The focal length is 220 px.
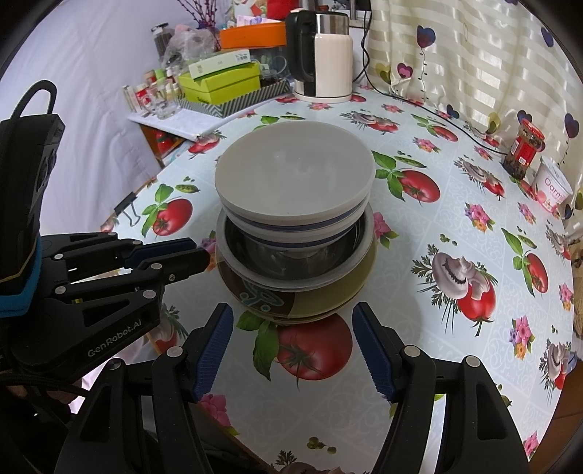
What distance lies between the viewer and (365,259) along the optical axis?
182 millimetres

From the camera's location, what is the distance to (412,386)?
5.5cm

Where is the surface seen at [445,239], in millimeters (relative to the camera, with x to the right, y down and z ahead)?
(184, -10, 222)

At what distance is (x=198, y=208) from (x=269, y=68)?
0.521 m

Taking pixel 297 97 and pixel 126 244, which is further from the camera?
pixel 297 97

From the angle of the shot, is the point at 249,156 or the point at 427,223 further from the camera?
the point at 427,223

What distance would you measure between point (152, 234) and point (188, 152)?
19.2 cm

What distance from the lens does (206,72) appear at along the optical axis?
0.374 m

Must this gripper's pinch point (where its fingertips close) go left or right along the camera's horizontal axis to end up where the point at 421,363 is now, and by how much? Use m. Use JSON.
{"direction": "right", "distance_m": 0.047}

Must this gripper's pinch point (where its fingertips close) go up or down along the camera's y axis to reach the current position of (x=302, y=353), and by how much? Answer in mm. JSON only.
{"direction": "down", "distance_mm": 53}

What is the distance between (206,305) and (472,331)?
0.905 feet

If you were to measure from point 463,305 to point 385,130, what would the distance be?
335 millimetres

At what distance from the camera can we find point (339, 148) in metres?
0.152

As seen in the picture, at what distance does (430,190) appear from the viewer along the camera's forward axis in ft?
0.875

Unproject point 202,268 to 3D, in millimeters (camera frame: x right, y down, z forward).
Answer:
(-64, 14, 154)

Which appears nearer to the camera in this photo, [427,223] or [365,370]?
[365,370]

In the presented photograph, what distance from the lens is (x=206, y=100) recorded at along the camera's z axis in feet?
1.478

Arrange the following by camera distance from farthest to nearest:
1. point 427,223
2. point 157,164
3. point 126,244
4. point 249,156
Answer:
point 157,164 > point 427,223 > point 249,156 > point 126,244

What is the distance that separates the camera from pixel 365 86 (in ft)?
1.672

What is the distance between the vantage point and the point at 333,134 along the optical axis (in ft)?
0.522

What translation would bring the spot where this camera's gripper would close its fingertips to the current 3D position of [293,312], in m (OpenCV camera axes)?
(0.001, 0.012, 0.036)

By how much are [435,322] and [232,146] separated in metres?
0.241

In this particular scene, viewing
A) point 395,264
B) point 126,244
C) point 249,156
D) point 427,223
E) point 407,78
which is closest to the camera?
point 126,244

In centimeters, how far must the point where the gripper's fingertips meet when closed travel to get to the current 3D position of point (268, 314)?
4.5

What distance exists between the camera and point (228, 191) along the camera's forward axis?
0.434 feet

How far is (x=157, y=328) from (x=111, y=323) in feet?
0.507

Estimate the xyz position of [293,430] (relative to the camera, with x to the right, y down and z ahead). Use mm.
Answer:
(2, 149, 140)
